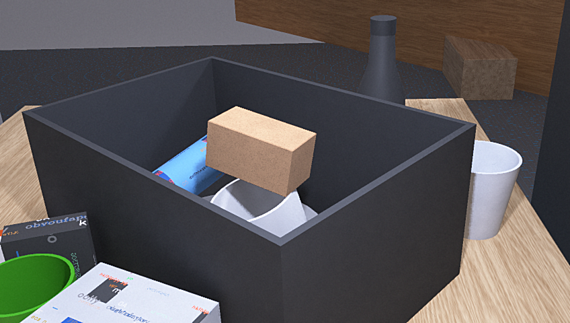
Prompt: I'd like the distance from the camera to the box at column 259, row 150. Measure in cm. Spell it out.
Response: Fifty-three centimetres.

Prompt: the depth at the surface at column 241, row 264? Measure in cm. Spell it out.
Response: Forty-one centimetres.

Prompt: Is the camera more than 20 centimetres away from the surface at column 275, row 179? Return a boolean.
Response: True

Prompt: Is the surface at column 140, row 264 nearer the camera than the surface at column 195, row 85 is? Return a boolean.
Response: True

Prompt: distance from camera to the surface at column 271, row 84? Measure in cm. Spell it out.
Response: Seventy centimetres.

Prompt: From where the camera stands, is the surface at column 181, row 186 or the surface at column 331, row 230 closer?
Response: The surface at column 331, row 230.

